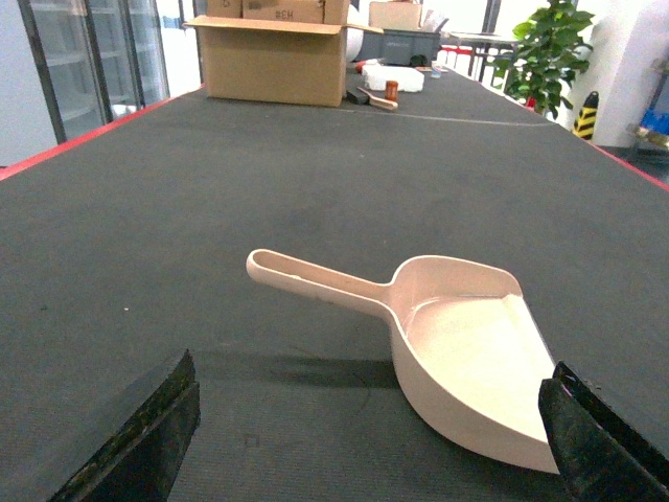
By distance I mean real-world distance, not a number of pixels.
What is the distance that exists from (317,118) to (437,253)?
927 millimetres

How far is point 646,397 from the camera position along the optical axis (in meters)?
0.359

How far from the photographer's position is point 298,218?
2.233ft

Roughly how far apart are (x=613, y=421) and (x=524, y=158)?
1031mm

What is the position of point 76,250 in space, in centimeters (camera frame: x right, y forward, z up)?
(-35.4, 54.9, 1.4)

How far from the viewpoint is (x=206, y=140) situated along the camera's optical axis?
1.089 m

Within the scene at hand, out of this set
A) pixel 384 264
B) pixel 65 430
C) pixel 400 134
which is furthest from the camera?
pixel 400 134

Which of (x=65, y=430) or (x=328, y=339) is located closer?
(x=65, y=430)

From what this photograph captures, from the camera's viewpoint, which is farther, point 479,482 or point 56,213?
point 56,213

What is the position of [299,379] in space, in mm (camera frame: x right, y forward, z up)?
(-41, 371, -104)

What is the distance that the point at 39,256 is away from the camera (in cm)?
53.5

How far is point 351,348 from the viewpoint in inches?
15.94

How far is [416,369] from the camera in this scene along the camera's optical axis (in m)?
0.315

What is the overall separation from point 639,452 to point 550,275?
0.507m

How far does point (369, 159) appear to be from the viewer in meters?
0.980

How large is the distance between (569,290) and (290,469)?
386 millimetres

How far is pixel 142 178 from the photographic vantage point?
31.88 inches

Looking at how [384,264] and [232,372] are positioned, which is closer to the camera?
[232,372]

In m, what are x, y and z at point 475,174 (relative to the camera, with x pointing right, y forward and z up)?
(0.276, 0.899, 0.186)

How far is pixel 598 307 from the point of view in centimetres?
47.1

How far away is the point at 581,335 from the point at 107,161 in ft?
3.018

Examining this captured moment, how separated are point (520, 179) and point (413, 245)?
0.408m

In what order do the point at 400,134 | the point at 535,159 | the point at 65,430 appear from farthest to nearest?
the point at 400,134, the point at 535,159, the point at 65,430
